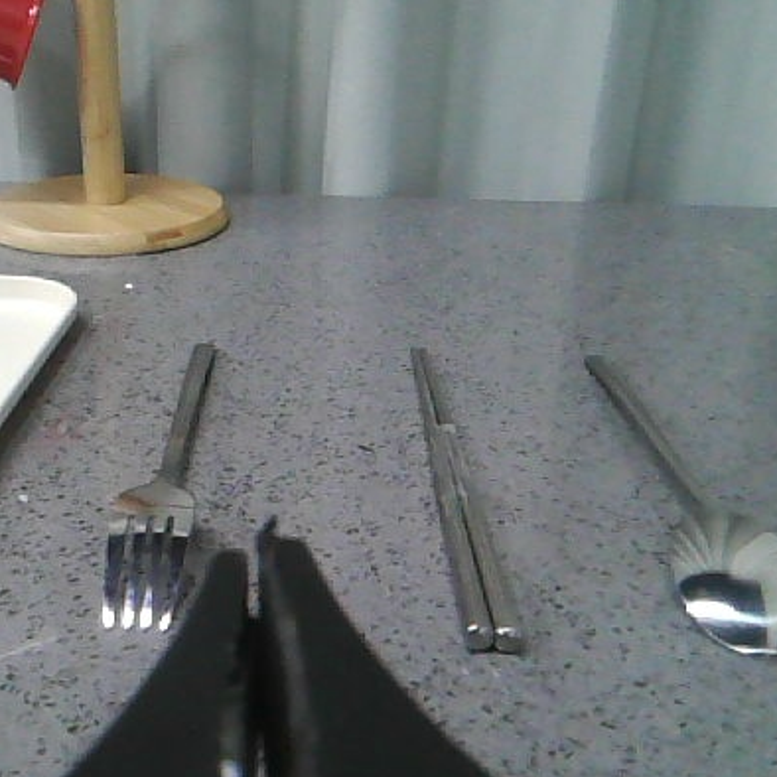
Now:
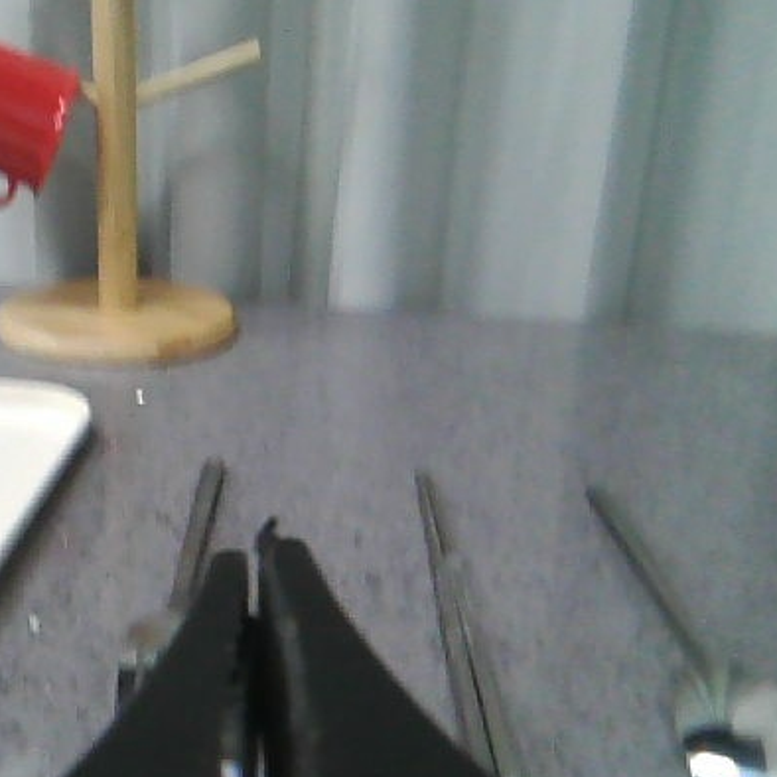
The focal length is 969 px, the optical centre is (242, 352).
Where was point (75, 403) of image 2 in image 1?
[62, 293]
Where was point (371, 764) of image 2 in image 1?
on the gripper
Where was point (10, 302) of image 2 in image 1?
out of view
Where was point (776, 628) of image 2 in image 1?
[776, 480]
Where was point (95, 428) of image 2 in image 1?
[83, 317]
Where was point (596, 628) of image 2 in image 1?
[593, 485]
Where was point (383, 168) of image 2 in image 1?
[374, 48]
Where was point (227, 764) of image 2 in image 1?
on the gripper
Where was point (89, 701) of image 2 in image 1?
[79, 564]
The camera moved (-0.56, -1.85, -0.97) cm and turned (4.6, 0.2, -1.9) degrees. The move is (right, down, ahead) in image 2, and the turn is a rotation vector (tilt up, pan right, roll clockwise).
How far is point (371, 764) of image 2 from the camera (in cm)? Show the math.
Match in image 1: it moves with the camera, so can't triangulate
Depth ≈ 7.0 cm
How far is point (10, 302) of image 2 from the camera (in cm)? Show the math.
Match in image 1: out of view, so can't triangulate
Depth ≈ 61.3 cm
